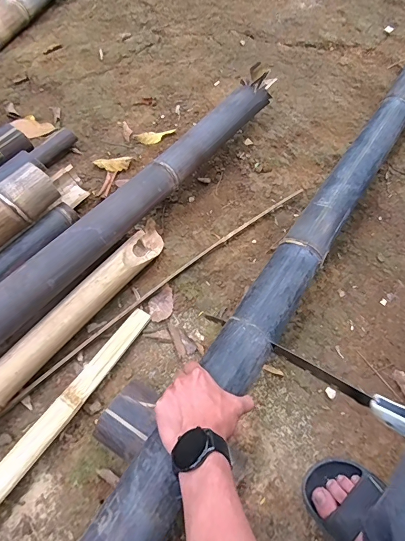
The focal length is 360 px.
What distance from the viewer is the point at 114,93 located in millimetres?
1055

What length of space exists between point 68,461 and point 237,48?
1201 millimetres

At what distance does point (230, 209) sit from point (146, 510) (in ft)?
1.861

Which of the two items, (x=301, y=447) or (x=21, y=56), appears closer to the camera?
(x=301, y=447)

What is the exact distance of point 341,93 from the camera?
1.012 m

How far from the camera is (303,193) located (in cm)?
83.1

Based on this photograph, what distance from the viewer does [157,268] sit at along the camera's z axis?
76.7 centimetres

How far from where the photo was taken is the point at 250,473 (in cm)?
60.2

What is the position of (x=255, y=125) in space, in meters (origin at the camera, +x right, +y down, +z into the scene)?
(0.144, -0.396, 0.947)

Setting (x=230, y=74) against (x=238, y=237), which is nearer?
(x=238, y=237)

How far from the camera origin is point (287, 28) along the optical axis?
1.186 meters

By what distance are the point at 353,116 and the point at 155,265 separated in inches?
27.47

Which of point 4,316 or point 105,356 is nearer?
point 4,316

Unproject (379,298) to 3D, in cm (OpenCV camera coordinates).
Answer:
(36.8, 5.6, 73.8)

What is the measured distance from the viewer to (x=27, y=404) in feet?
2.195

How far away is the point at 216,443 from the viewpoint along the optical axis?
41.3 cm

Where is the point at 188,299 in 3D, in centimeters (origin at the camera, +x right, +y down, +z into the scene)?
(-2.5, 5.5, 73.7)

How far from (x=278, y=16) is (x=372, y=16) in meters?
0.342

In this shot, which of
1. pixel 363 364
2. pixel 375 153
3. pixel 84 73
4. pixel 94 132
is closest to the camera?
pixel 363 364

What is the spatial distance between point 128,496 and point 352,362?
0.440 meters

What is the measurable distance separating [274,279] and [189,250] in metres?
0.247

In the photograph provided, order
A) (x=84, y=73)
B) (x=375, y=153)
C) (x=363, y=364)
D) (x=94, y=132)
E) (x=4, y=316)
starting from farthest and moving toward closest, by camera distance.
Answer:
(x=84, y=73), (x=94, y=132), (x=375, y=153), (x=363, y=364), (x=4, y=316)

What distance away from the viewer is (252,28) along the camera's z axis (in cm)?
119.9
